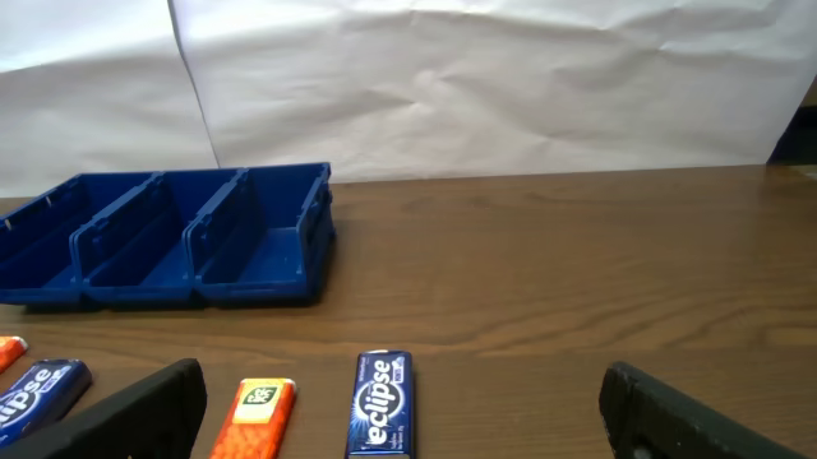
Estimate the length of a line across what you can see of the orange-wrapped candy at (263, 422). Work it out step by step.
Actual size: about 3.7 cm
Edge pixels: (230, 412), (284, 429)
Size in the image = sqrt((284 - 230)^2 + (429 - 412)^2) = 57 px
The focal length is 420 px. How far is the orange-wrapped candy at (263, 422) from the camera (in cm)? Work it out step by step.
Depth = focal length * actual size / size in the image = 420 * 3.7 / 57 = 27.3 cm
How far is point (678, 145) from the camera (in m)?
0.579
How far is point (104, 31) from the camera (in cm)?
51.1
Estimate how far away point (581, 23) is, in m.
0.493
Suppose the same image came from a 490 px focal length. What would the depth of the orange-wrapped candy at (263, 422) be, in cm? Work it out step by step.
Depth = focal length * actual size / size in the image = 490 * 3.7 / 57 = 31.8 cm
